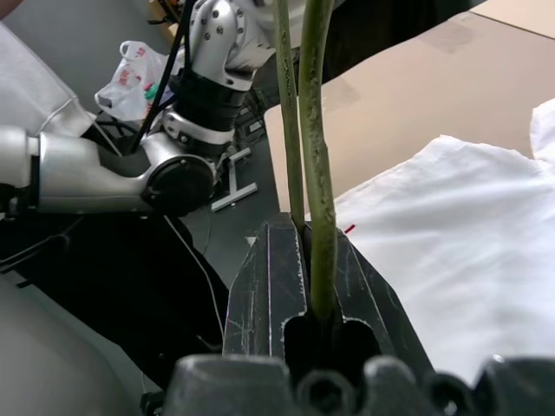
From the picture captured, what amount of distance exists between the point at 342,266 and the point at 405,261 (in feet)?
0.83

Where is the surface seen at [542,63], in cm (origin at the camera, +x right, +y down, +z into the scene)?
(30.9, -16.6, 39.3)

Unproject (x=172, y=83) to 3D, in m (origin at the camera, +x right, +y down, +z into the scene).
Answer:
(-0.088, -0.107, 0.295)

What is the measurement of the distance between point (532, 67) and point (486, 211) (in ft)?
0.76

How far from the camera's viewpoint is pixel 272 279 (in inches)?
2.51

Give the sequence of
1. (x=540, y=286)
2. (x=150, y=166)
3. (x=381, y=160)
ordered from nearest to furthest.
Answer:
(x=540, y=286), (x=150, y=166), (x=381, y=160)

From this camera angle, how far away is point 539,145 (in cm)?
30.2

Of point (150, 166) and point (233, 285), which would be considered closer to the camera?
point (233, 285)

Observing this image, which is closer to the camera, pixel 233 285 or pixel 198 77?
pixel 233 285

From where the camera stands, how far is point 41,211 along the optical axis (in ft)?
0.89

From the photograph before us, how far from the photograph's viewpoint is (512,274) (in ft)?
0.81

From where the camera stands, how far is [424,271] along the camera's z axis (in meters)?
0.28

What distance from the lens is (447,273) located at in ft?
0.89

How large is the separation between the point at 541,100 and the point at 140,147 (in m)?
0.41

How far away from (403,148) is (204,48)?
0.25m

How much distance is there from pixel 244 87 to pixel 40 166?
0.17 m

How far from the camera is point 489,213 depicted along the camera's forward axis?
0.29 m

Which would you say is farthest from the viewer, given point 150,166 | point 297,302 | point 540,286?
point 150,166

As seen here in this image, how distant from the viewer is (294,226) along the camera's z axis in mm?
77

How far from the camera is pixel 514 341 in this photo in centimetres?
22.0

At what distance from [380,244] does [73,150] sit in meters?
0.28

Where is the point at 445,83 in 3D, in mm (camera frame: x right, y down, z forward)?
(229, -166, 457)

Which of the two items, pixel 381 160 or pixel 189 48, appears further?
pixel 381 160
